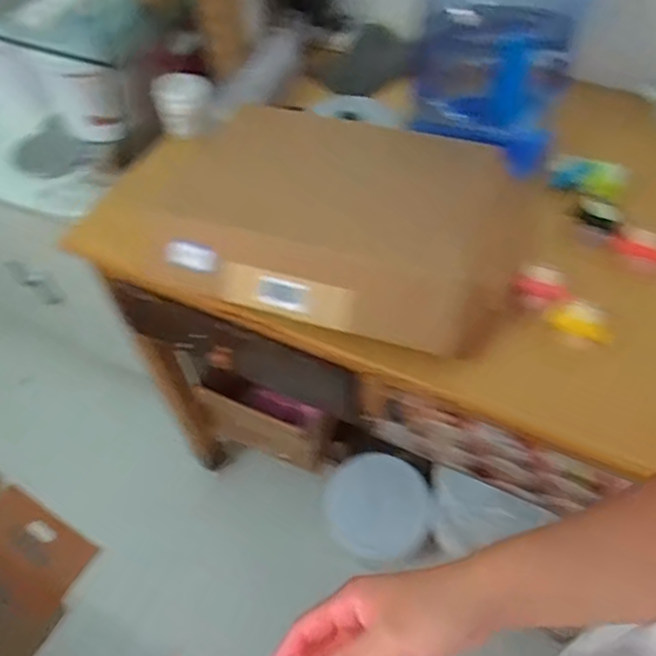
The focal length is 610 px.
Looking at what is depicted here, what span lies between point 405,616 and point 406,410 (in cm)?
38.4

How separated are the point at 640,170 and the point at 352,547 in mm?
827

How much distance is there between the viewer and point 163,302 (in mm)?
802

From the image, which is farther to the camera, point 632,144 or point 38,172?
point 38,172

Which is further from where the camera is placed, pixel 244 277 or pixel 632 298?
pixel 632 298

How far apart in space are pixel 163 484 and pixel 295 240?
3.302 feet

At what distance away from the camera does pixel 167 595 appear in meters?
1.335

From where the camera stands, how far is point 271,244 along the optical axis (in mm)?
629

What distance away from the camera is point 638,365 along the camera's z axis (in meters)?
0.791

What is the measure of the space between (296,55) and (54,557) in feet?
3.860

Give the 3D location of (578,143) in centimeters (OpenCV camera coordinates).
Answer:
(37.6, -27.8, 90.6)

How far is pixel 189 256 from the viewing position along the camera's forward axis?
663 mm

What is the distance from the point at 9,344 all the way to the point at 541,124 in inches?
56.63

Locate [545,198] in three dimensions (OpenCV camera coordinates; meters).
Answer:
(0.285, -0.170, 0.790)

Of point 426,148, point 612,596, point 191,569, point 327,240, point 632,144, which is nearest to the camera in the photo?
point 612,596

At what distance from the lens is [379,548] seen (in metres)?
1.181

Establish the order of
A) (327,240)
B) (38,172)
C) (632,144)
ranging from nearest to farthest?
(327,240) < (632,144) < (38,172)

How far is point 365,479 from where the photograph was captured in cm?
119.2

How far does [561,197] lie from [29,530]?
1319mm

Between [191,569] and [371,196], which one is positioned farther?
[191,569]

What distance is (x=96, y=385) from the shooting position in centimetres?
158.2

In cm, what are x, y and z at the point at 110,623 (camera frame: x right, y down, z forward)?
(-45.6, 61.8, 129.8)

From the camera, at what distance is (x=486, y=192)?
0.739 meters
